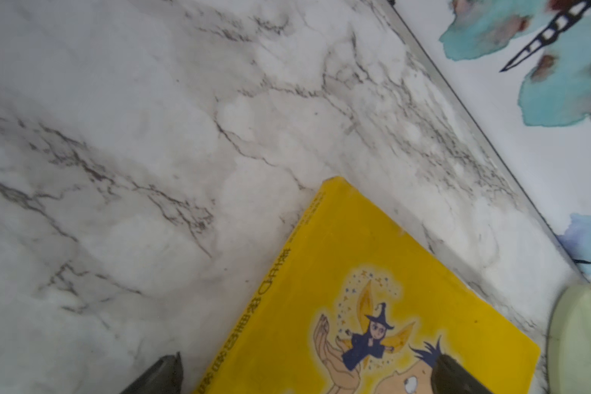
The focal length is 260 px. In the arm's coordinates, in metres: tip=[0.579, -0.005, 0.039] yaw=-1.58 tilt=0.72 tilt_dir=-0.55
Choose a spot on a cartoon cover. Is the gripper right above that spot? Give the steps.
Cartoon cover: pixel (271, 363)
Going straight down, the gripper lands at: (284, 349)
Error right in the image ~ -0.005 m
Error up in the image ~ -0.004 m
Image right, in the arm's axes = (cos(yaw), sin(yaw)) = (cos(-1.58), sin(-1.58)) = (-0.009, -1.000)
Image up, in the arm's axes = (-sin(yaw), cos(yaw)) = (1.000, -0.009)
Move = error right * image right + error up * image up = -0.005 * (-0.009, -1.000) + (-0.004) * (1.000, -0.009) = (-0.004, 0.005) m
Goal = tip + move = (0.579, -0.005) + (-0.004, 0.005) = (0.575, 0.000) m
Length of the move = sqrt((-0.004)**2 + 0.005**2) = 0.006 m
Lined up (within 0.02 m)? 0.006 < 0.02, so yes
